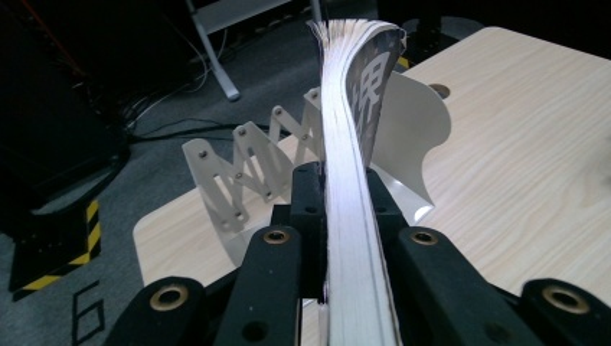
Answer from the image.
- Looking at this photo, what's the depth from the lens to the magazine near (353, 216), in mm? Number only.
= 72
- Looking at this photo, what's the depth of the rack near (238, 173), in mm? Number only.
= 384
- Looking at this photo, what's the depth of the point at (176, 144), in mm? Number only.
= 1649
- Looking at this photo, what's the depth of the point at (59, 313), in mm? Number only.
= 1117
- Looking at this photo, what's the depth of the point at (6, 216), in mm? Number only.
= 1146
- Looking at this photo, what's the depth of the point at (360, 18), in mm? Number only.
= 2190
